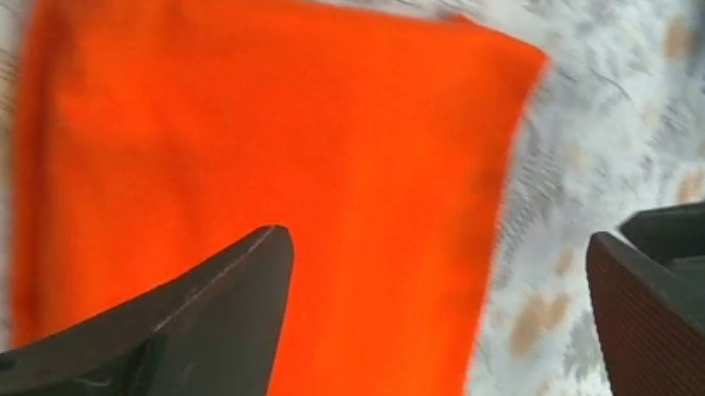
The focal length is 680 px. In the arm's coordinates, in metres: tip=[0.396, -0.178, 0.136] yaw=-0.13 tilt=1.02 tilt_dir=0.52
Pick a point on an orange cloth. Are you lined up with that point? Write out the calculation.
Orange cloth: at (196, 108)
Going straight down, the gripper lands at: (189, 157)
Gap right in the picture ≈ 0.005 m
Gap up in the picture ≈ 0.014 m
Picture right, in the arm's axes = (cos(yaw), sin(yaw)) = (cos(-0.13), sin(-0.13)) = (0.992, -0.130)
Picture up, in the arm's axes = (-sin(yaw), cos(yaw)) = (0.130, 0.992)
Move = gap right · picture right + gap up · picture up = 0.005 · (0.992, -0.130) + 0.014 · (0.130, 0.992) = (0.007, 0.013) m
New position = tip + move = (0.396, -0.178) + (0.007, 0.013) = (0.403, -0.165) m
Distance to move = √(0.007² + 0.013²) = 0.015 m
Lined up (within 0.02 m)? 0.015 < 0.02, so yes
